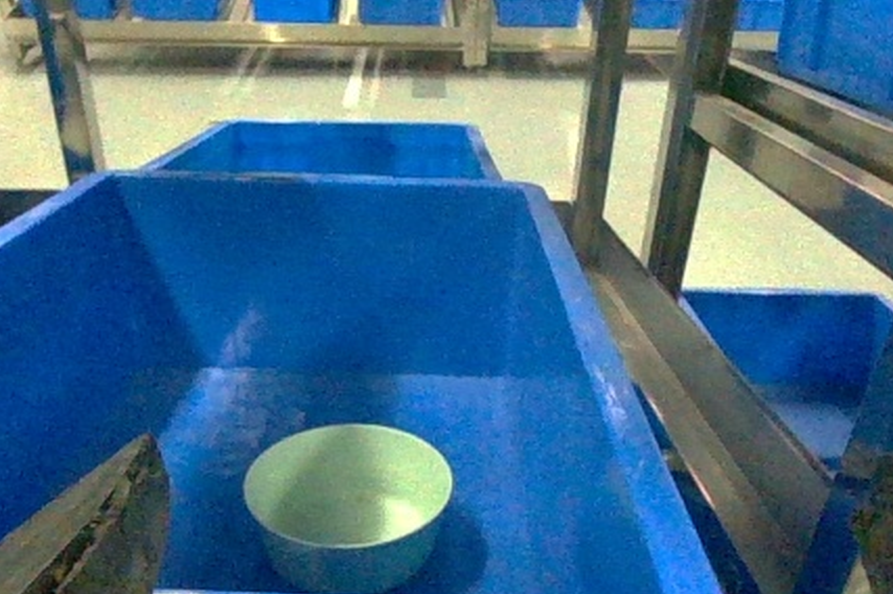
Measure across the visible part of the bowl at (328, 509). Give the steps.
Real span: about 11.5 cm
Edges: (247, 509), (444, 509)
Span in pixels = 444 - 247 = 197 px
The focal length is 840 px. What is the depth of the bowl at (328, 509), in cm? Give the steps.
Distance from the camera = focal length * real span / span in pixels = 840 * 11.5 / 197 = 49.0 cm
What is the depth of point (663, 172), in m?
1.081
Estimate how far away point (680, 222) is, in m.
1.109
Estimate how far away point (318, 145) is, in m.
1.114
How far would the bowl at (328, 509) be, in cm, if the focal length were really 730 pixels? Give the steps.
Distance from the camera = focal length * real span / span in pixels = 730 * 11.5 / 197 = 42.6 cm
